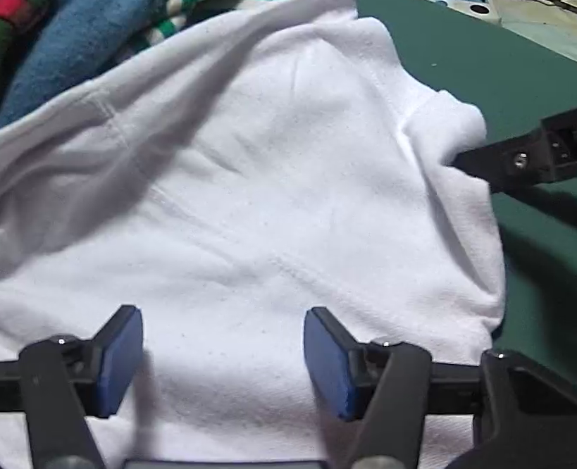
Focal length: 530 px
Measured from the camera, the white T-shirt near (211, 180) is 0.223 m away.
The Euclidean distance from the surface at (277, 263) to the white T-shirt near (211, 180) measures 0.050 m.
A string stretched from the surface at (187, 29) to the surface at (5, 307) would measure 0.144 m.
The direct distance between the surface at (225, 27) and the surface at (439, 189) works out to 0.121 m.
The surface at (77, 108) appears at a camera distance of 0.191 m.
Looking through the camera, the surface at (187, 29) is about 0.221 m away.
